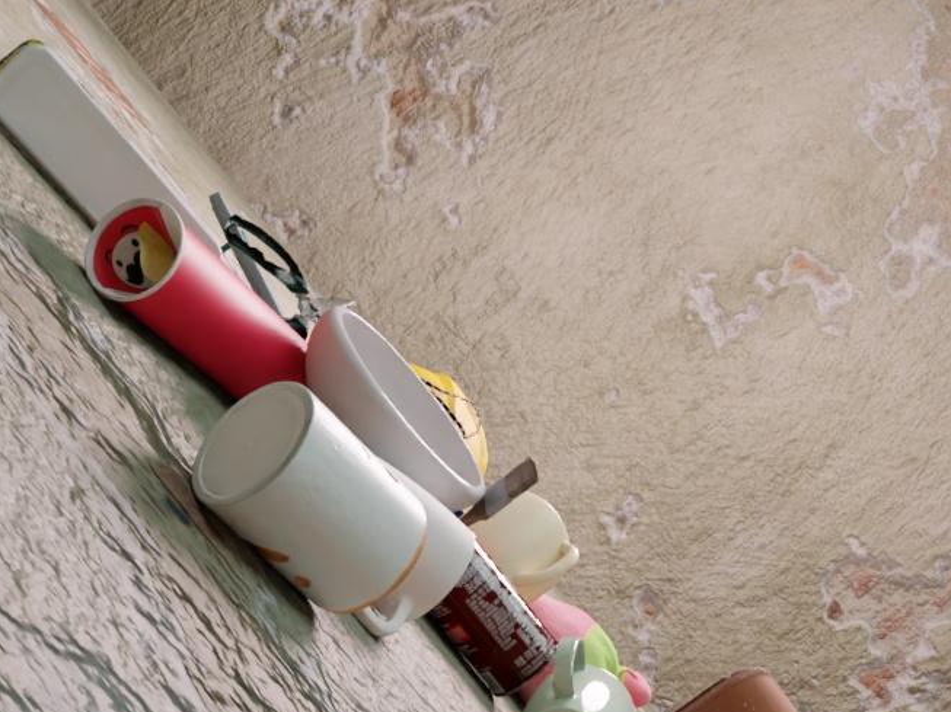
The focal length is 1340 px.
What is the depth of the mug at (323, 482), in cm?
71.4
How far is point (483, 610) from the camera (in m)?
1.049
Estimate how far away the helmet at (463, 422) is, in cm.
146.7
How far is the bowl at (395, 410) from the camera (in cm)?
97.9
